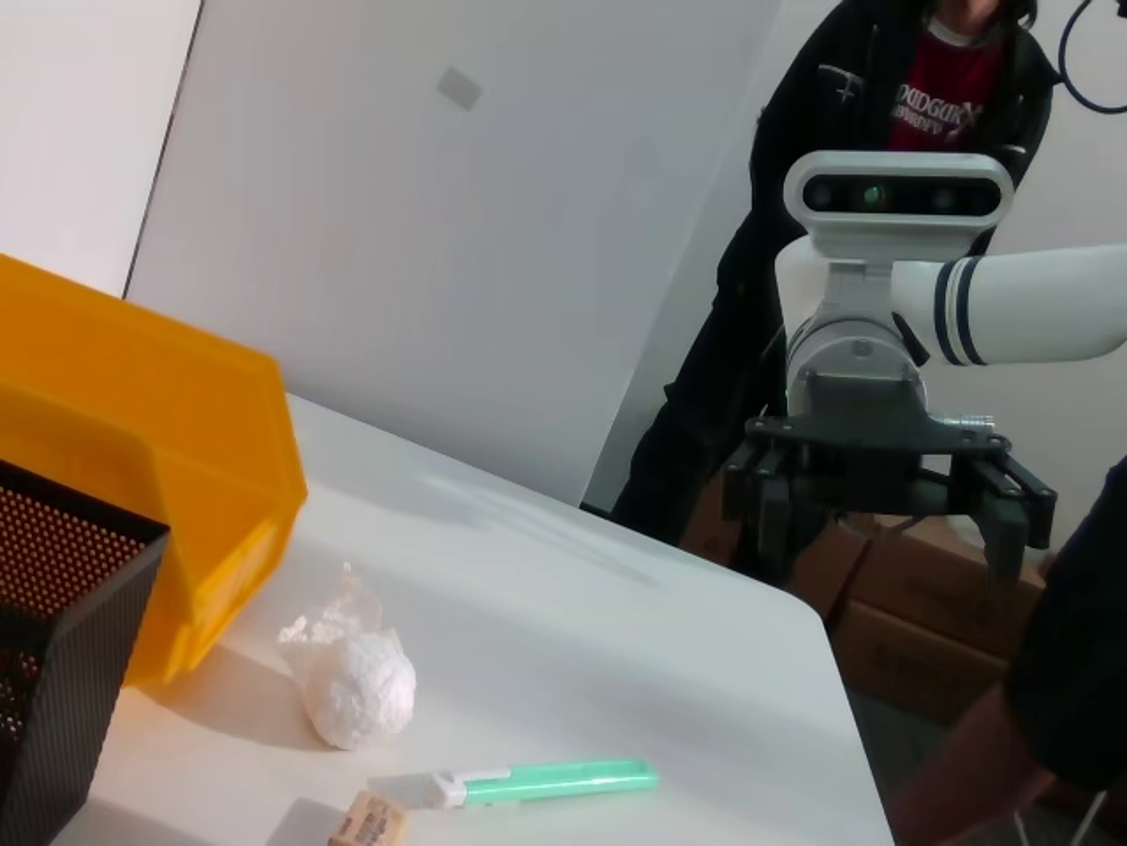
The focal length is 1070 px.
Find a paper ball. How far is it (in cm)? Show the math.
Position in the image: (356, 677)
Edges: (298, 684), (397, 635)
Apparent size = sqrt((397 - 298)^2 + (684 - 635)^2) = 110 px
True size ≈ 4.6 cm
Depth = focal length * true size / apparent size = 1070 * 4.6 / 110 = 44.7 cm
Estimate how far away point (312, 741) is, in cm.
45.4
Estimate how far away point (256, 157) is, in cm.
82.2
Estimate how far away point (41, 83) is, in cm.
63.8
